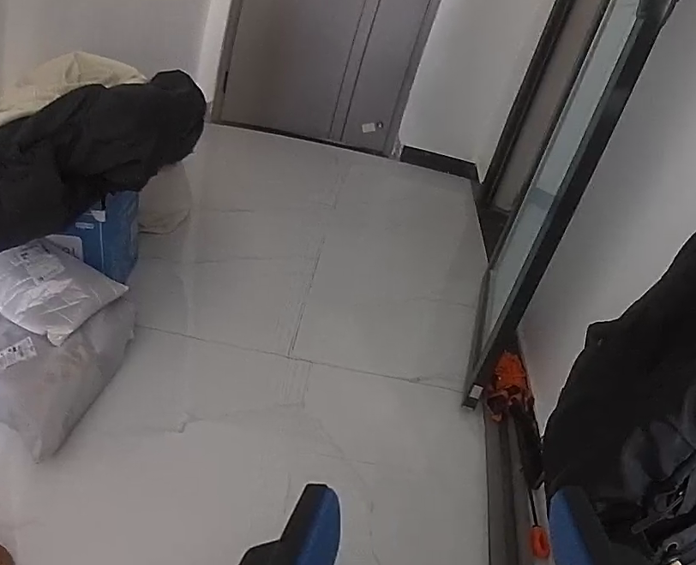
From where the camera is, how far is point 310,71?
220.0cm

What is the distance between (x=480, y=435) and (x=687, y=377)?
0.726 meters

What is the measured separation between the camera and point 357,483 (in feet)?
2.979

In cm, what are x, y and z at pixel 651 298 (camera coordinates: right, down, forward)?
(34.7, 0.9, 54.0)

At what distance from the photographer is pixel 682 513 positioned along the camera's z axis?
1.298 ft

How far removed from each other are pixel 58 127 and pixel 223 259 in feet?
2.186

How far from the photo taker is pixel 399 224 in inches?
71.20

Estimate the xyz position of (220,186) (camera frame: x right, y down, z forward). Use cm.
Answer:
(-44.6, -34.1, 178.8)

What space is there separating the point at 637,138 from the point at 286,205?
1163mm

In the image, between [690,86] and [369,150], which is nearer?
[690,86]

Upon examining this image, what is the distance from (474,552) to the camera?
2.675ft

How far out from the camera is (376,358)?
3.968 feet

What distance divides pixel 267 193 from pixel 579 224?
3.596ft

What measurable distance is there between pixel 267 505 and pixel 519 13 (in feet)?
6.667

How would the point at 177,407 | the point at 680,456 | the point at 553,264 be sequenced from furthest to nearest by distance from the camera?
1. the point at 553,264
2. the point at 177,407
3. the point at 680,456

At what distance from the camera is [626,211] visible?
0.850m

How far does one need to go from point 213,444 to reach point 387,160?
168.8 cm

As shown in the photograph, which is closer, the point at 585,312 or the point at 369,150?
the point at 585,312

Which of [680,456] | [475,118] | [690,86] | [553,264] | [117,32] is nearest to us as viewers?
[680,456]

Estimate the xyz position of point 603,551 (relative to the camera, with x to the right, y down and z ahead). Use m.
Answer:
(0.048, 0.051, 0.083)

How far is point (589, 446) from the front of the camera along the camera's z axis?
512 millimetres

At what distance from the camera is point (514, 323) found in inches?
38.61

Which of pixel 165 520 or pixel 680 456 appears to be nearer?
pixel 680 456
